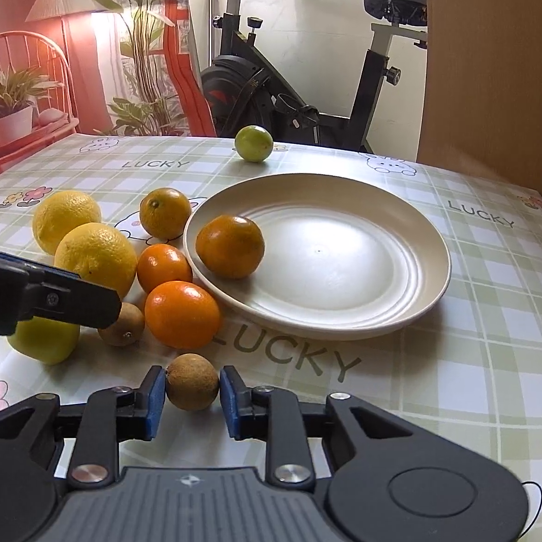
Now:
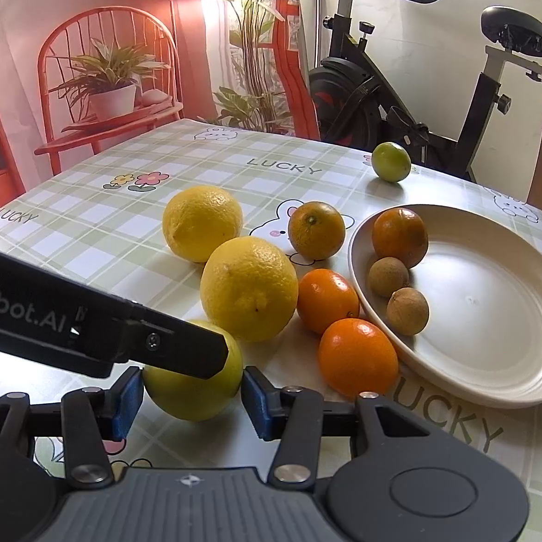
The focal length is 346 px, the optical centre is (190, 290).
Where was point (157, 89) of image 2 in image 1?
[53, 108]
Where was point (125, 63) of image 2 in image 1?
[20, 86]
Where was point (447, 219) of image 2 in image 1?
[299, 183]
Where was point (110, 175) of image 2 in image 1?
[3, 196]
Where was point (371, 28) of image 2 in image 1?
[259, 23]
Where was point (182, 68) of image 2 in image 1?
[75, 85]
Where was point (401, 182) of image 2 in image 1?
[266, 160]
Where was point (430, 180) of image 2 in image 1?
[298, 154]
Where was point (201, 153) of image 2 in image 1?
[83, 164]
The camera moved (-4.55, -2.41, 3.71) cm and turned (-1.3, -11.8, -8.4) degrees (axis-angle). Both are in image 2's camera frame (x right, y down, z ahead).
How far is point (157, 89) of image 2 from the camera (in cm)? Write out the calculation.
In image 1: (53, 108)
Lens distortion: too large to triangulate
Depth ~ 87.1 cm
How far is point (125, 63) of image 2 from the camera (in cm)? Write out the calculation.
In image 1: (20, 86)
Lens distortion: too large to triangulate
Depth ~ 77.4 cm
